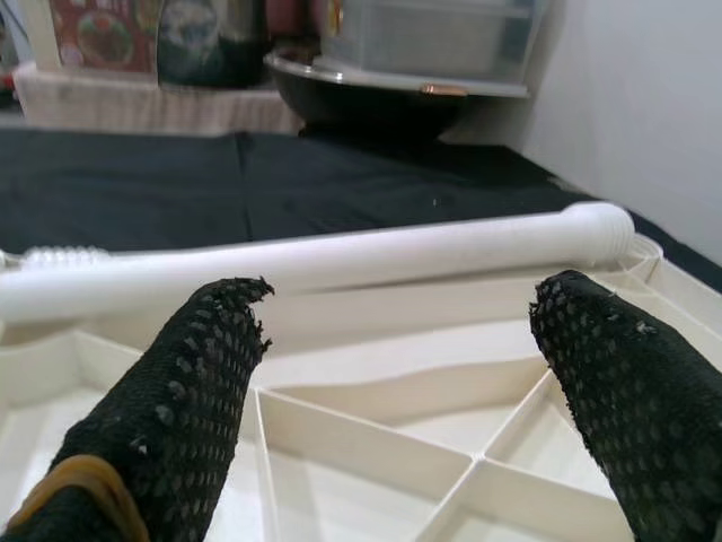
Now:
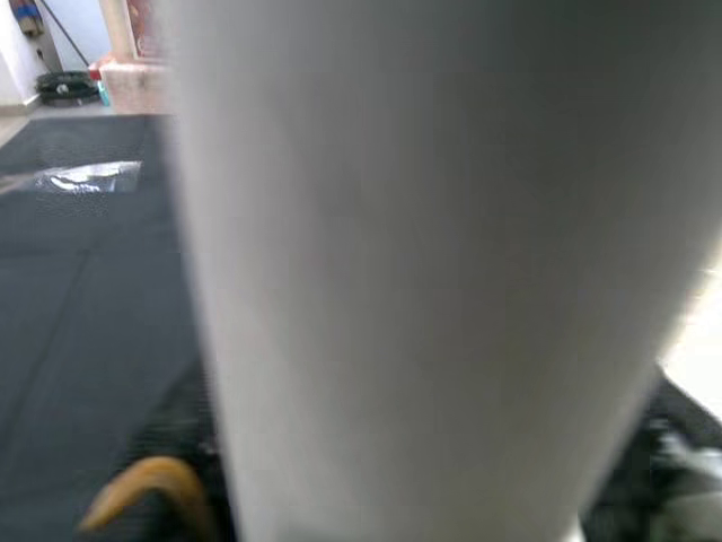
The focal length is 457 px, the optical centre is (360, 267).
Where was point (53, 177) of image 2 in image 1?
out of view
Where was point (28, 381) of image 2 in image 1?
out of view
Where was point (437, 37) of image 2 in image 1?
out of view
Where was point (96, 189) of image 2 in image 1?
out of view
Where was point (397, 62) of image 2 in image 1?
out of view
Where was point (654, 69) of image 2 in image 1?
out of view
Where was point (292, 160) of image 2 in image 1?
out of view
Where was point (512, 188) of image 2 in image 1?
out of view
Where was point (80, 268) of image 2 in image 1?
out of view
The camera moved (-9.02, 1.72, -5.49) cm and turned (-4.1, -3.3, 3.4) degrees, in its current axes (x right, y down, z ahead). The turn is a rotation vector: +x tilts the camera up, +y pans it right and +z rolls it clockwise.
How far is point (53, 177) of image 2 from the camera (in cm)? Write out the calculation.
Same point in image 1: out of view, so can't triangulate
Estimated depth ~ 48.0 cm
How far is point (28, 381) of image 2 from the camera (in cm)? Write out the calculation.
Same point in image 1: out of view, so can't triangulate
Estimated depth ~ 25.2 cm
